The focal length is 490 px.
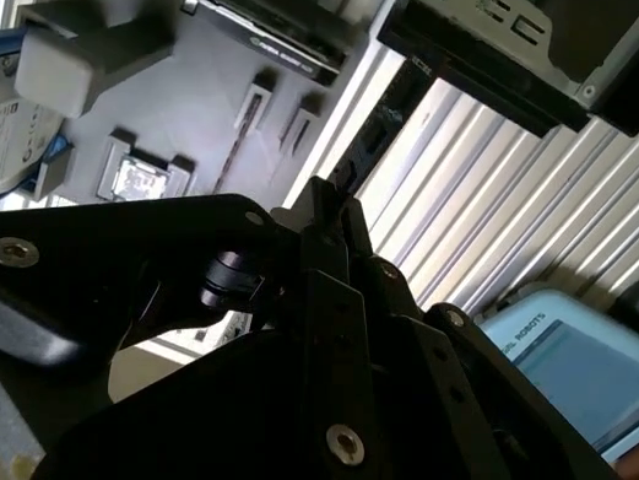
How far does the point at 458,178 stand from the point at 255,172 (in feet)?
0.510

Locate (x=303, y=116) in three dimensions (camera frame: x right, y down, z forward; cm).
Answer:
(-1.1, -8.3, 32.1)

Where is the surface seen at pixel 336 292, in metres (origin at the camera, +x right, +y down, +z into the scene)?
(0.003, 0.010, 0.095)

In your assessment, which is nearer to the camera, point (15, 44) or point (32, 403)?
point (32, 403)

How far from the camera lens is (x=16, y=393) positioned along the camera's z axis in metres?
0.065

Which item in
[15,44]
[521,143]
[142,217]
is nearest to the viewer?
[142,217]

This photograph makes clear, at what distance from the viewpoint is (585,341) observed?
1.347 feet

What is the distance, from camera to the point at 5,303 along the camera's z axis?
0.214 ft

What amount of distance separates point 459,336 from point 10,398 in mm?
85

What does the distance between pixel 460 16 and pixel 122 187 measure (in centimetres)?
28.2

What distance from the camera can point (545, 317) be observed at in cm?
39.4

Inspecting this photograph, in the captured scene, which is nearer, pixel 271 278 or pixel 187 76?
pixel 271 278

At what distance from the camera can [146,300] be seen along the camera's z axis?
0.092 m

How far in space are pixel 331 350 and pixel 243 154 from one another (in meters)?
0.297

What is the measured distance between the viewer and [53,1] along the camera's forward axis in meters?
0.300

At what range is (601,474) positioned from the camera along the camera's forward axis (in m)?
0.082

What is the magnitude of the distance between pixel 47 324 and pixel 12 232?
0.061ft

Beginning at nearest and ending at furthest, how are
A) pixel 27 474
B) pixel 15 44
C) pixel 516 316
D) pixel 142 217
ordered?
pixel 27 474
pixel 142 217
pixel 15 44
pixel 516 316

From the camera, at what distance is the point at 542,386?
0.439m

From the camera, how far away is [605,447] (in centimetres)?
48.2

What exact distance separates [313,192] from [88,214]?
71 mm

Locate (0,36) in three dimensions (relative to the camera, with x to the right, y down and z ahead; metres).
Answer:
(-0.169, -0.108, 0.249)

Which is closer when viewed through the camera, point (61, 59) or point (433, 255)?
point (61, 59)
